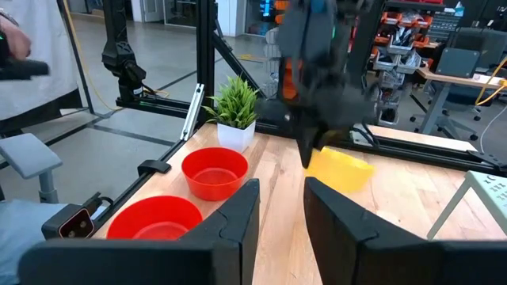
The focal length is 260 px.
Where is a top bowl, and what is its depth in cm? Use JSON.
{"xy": [215, 165], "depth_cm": 52.0}
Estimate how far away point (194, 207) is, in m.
0.37
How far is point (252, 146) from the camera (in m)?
0.62
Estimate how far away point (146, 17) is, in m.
5.20
